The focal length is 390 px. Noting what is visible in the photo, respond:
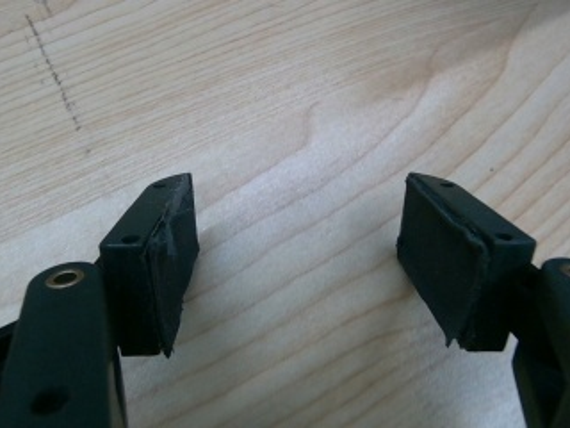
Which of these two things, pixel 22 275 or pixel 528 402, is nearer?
pixel 528 402

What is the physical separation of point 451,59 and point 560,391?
0.394 feet

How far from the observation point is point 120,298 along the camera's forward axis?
69 millimetres

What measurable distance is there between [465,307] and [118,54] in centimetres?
13.9

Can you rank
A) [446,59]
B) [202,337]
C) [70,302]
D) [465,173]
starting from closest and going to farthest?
[70,302]
[202,337]
[465,173]
[446,59]

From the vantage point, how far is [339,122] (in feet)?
0.425

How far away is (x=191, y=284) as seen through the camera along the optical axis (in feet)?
0.339

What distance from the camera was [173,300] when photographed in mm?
80

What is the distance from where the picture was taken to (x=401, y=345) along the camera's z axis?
9.8 centimetres

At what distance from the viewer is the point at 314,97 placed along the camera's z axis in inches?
5.28

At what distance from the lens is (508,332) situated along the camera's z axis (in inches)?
2.93

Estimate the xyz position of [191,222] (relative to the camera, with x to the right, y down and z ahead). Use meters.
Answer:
(-0.024, 0.002, 0.098)

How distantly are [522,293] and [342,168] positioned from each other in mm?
64

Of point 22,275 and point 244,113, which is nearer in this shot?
point 22,275

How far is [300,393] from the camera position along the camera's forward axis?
9.3 centimetres

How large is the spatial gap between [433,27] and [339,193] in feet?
0.282

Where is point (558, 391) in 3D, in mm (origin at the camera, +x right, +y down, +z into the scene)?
(43, 28, 62)

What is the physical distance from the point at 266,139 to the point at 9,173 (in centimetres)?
8.1

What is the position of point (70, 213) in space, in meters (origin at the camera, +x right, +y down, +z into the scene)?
(-0.063, 0.000, 0.111)

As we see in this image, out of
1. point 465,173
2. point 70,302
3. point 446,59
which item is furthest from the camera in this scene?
point 446,59

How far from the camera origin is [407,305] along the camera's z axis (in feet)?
0.338

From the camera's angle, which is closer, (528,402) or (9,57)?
(528,402)
